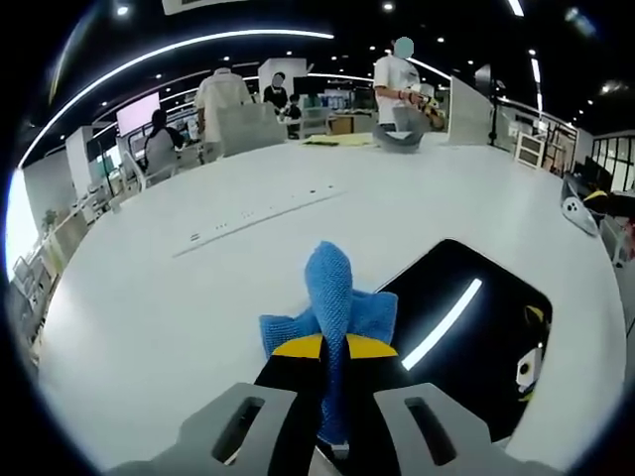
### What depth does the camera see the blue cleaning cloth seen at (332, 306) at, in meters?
0.115 m

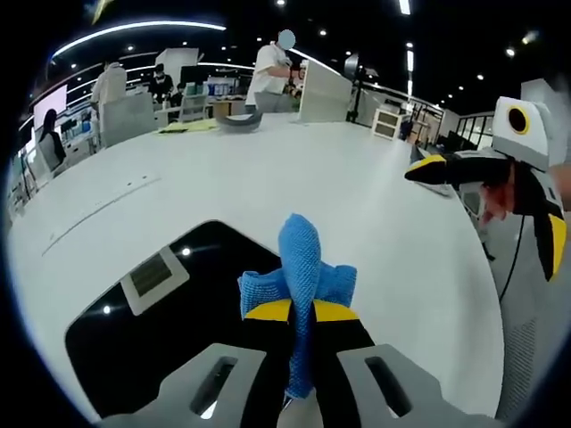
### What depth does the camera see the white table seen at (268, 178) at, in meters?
0.305 m

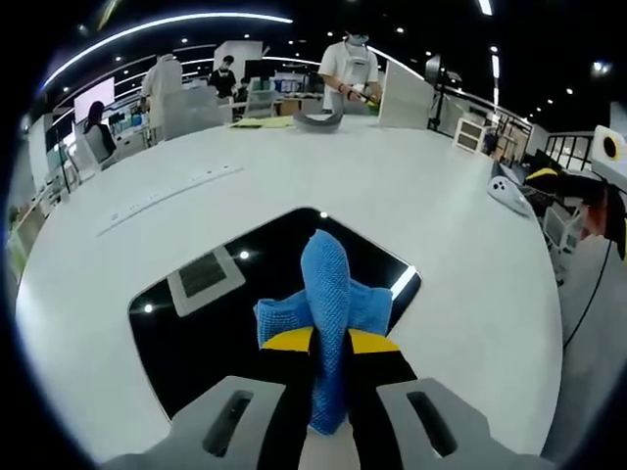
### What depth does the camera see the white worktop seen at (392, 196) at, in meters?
0.307 m

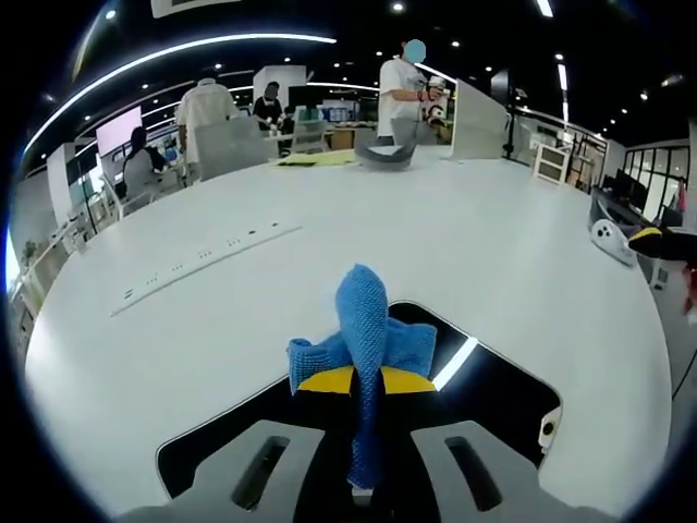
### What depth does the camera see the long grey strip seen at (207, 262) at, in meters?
0.233 m

